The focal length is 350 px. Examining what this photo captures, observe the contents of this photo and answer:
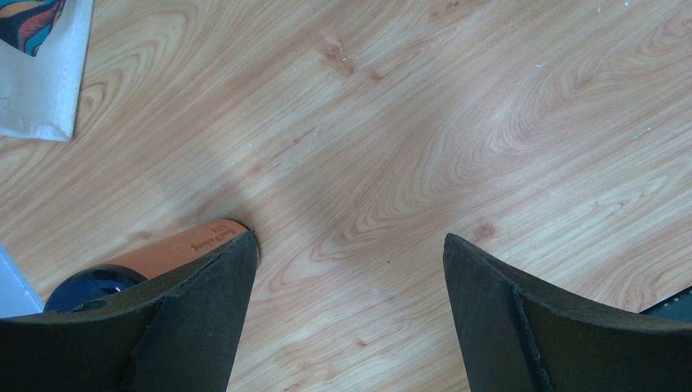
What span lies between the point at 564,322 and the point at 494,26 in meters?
0.243

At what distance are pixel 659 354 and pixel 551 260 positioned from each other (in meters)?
0.245

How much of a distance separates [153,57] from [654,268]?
1.354 ft

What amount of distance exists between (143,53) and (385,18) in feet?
0.619

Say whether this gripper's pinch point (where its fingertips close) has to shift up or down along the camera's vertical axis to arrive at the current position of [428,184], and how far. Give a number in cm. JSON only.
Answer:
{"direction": "up", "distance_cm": 2.9}

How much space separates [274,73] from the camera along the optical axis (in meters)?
0.266

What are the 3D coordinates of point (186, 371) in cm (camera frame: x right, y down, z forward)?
(-4.1, 4.2, 8.5)

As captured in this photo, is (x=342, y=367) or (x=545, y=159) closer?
(x=545, y=159)

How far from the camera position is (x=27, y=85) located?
249 mm

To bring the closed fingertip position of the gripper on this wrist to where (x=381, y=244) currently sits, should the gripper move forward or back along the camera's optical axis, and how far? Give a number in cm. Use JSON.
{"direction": "forward", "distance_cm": 12.5}

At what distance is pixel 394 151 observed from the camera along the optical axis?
10.45 inches

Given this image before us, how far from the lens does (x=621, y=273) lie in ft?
0.861

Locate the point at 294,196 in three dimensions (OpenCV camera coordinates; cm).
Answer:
(-4.5, -0.2, 27.5)

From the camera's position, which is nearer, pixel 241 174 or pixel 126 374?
pixel 126 374

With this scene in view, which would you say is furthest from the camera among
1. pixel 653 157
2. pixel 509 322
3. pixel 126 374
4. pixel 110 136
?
pixel 110 136

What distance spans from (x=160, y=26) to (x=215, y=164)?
0.372 ft

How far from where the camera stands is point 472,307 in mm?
114

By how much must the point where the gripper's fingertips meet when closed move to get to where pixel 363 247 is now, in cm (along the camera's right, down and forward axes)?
(1.0, 2.0, 12.6)

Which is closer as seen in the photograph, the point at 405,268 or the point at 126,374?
the point at 126,374

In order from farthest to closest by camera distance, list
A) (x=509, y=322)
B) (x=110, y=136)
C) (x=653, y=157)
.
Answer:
(x=110, y=136)
(x=653, y=157)
(x=509, y=322)

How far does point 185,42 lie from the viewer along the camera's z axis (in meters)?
0.268

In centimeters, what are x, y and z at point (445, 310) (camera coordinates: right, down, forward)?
(7.3, 8.7, 27.6)

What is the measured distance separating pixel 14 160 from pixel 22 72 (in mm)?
87

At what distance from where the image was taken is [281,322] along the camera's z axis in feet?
0.943

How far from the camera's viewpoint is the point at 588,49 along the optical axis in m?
0.247

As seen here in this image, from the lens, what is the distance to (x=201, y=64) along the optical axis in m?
0.269

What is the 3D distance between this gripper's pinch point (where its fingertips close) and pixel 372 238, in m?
0.127
